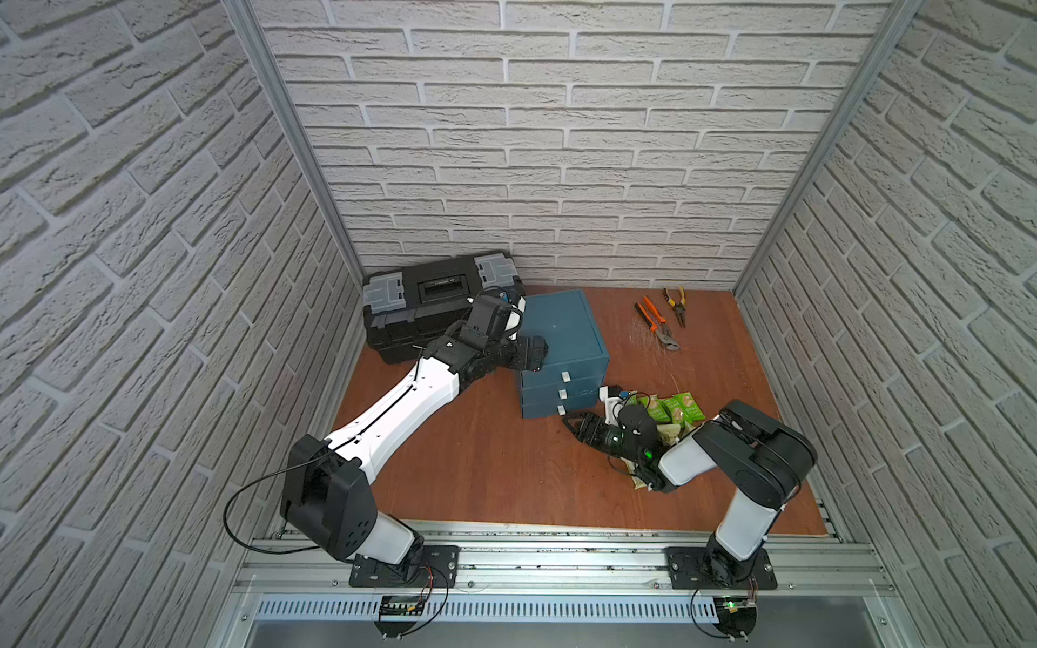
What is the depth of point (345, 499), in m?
0.408
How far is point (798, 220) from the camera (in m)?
1.006
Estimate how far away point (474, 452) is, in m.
0.905
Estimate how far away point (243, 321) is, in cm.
74.1
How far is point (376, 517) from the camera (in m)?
0.474
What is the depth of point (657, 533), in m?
0.824
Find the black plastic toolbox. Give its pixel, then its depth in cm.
(405, 311), 94.2 cm
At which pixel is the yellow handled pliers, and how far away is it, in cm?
(680, 312), 117.0 cm
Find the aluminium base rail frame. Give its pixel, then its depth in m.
(526, 584), 0.744 m
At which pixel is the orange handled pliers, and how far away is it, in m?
(657, 322), 1.149 m
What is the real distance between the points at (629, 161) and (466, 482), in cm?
84.1
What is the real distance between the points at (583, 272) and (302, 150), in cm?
79.7
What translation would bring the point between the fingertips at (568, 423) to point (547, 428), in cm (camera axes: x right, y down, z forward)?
-4.9, 1.7, 2.2
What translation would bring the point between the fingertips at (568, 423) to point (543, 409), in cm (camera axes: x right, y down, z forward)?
-5.8, -3.3, 0.1
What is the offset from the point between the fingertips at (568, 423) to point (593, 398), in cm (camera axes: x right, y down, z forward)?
5.6, -6.3, -2.4
